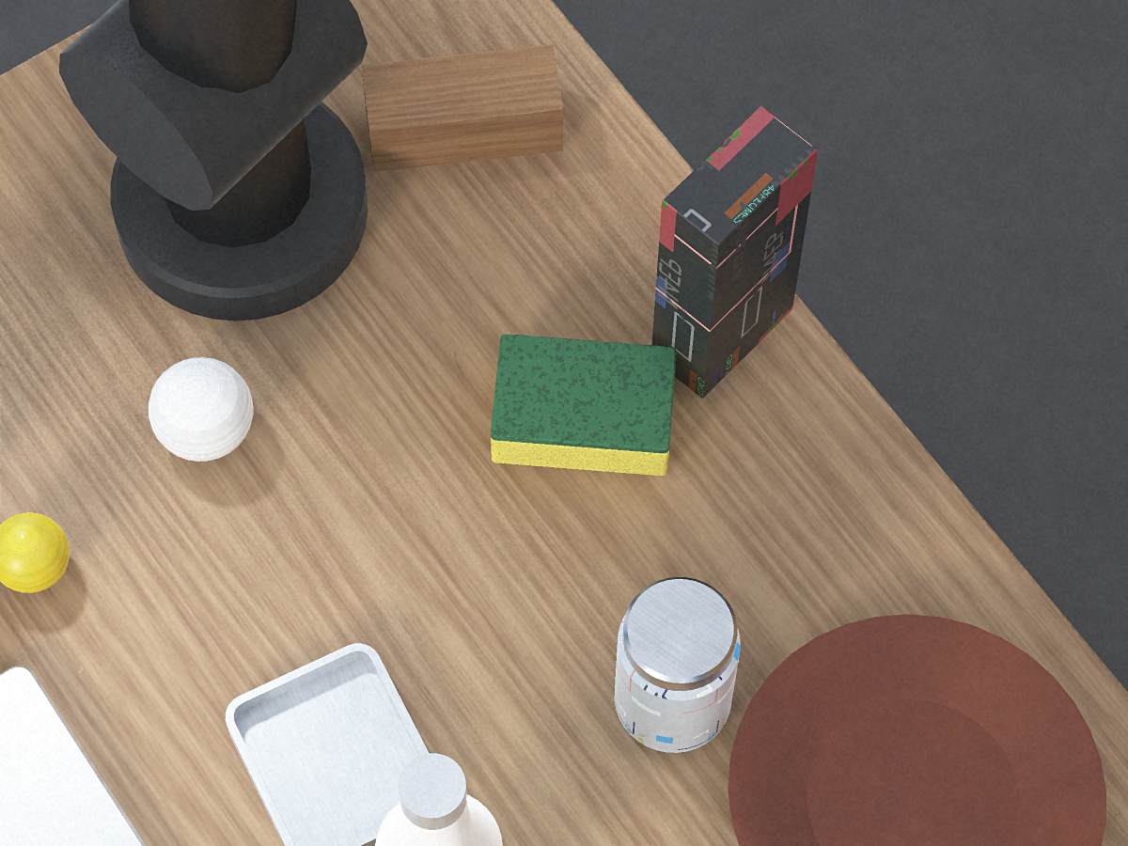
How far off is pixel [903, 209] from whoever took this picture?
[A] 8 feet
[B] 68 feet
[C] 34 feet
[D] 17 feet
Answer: A
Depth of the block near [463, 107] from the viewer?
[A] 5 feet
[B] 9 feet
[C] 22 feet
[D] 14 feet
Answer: A
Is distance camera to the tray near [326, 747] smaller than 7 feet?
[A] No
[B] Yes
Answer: B
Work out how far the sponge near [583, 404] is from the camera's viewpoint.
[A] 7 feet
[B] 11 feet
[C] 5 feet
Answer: C
